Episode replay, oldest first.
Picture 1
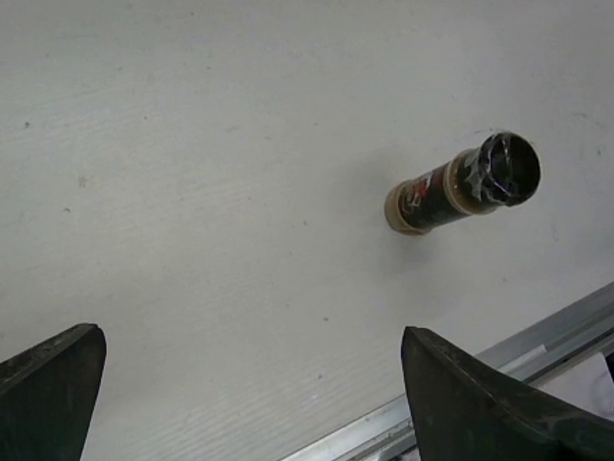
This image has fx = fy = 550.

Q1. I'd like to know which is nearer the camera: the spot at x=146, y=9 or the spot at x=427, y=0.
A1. The spot at x=146, y=9.

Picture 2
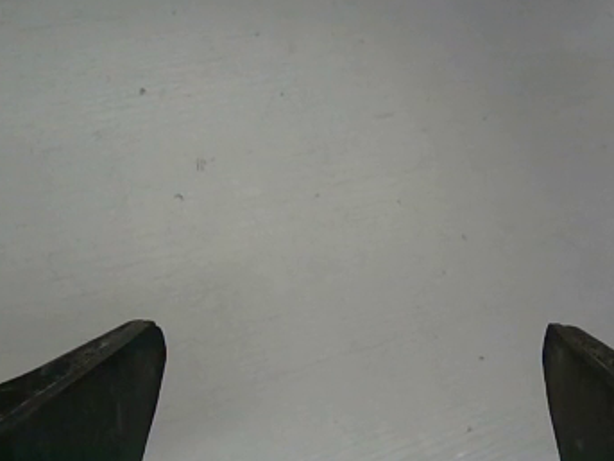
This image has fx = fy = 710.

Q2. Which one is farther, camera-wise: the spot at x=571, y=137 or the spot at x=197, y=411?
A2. The spot at x=571, y=137.

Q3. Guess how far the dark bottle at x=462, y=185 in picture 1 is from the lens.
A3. 32.7 cm.

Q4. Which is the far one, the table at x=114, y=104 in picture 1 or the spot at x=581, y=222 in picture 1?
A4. The spot at x=581, y=222 in picture 1.

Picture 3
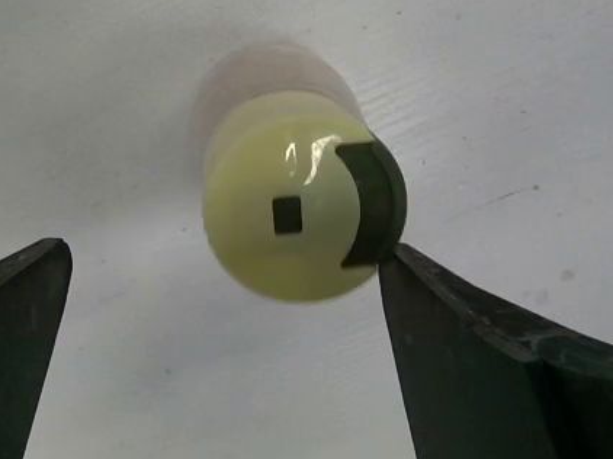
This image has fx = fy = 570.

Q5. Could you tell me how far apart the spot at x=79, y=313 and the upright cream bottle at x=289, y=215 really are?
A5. 15.1 cm.

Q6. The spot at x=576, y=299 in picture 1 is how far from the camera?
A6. 45.3 cm.

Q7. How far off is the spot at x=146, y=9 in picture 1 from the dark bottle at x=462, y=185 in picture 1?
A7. 23.0 cm.

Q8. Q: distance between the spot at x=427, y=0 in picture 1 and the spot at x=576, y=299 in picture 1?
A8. 26.7 cm.

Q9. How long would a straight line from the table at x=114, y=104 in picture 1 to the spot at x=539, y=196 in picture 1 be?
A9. 33.3 cm.

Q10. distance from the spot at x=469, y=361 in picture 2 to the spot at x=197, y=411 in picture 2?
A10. 14.1 cm.

